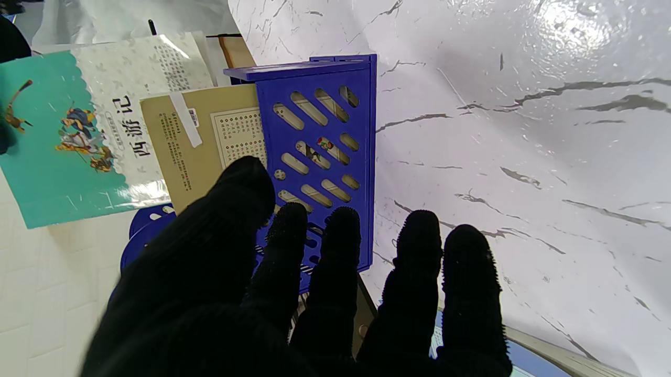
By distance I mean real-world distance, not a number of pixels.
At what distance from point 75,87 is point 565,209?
398 mm

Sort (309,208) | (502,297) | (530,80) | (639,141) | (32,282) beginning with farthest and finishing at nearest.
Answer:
(32,282) → (309,208) → (502,297) → (530,80) → (639,141)

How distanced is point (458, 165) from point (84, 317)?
0.625 meters

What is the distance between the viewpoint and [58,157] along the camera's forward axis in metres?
0.280

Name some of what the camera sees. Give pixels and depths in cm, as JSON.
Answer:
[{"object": "teal book", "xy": [63, 136], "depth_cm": 27.5}, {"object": "slotted wall", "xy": [320, 151], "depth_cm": 29.7}, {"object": "tan book", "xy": [209, 141], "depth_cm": 25.4}]

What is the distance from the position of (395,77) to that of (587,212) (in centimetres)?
17.8

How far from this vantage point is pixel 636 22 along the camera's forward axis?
11.5 cm

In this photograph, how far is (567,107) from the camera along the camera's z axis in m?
0.145

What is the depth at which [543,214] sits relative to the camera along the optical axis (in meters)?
0.170

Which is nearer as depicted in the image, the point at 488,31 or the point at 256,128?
the point at 488,31

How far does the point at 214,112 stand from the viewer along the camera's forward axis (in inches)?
9.73

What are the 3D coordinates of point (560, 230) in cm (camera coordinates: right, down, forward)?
(13.6, 1.8, 16.3)

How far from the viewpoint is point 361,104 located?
0.292 meters

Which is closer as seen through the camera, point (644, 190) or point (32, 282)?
point (644, 190)

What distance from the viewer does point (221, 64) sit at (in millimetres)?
1051

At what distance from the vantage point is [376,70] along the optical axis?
282 millimetres

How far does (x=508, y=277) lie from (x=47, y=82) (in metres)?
0.423

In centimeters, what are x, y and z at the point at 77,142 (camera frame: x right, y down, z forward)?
(-24.3, -5.5, 27.9)
